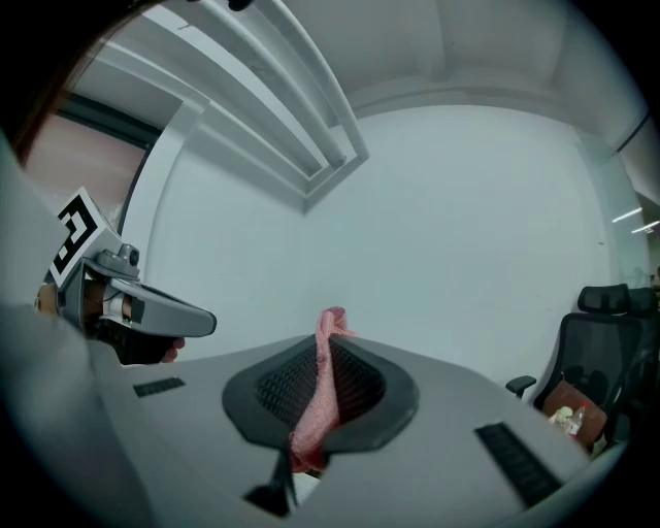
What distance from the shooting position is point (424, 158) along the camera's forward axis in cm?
84.0

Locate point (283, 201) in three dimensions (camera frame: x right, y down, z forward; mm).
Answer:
(-327, -427, 1061)

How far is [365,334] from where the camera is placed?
2.931 feet

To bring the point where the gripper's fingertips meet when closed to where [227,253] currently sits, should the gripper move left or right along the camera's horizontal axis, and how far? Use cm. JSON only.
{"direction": "left", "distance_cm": 50.9}

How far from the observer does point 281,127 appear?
83.4cm

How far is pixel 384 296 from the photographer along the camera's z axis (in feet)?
2.883

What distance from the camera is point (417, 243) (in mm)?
825

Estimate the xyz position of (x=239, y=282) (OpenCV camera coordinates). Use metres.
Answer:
(-0.481, 0.116, 0.776)

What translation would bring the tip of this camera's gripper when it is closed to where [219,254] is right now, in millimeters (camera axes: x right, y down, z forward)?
(-529, -85, 567)

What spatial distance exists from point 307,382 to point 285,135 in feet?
4.252

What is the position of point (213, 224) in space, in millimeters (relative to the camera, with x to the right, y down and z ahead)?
(-554, -176, 646)

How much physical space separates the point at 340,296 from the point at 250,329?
1.963ft

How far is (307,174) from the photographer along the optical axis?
1271 millimetres

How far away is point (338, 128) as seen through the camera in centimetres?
120.5

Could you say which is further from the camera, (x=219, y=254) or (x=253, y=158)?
(x=253, y=158)

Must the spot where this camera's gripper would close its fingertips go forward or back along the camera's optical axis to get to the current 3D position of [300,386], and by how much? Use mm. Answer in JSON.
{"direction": "back", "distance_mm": 26}

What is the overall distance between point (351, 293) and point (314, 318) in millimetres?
338

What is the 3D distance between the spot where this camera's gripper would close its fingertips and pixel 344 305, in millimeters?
920

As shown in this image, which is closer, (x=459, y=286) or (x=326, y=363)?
(x=326, y=363)

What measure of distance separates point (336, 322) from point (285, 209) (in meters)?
1.100

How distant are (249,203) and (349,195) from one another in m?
0.678

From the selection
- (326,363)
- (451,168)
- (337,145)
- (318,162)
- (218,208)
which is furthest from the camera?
(318,162)

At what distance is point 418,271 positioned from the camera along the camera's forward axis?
80.4 cm

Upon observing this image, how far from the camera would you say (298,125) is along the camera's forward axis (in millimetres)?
956

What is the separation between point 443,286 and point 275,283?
101.6 centimetres

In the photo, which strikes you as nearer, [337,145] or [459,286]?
[459,286]

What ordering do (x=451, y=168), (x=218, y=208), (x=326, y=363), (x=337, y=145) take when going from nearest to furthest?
(x=326, y=363), (x=218, y=208), (x=451, y=168), (x=337, y=145)
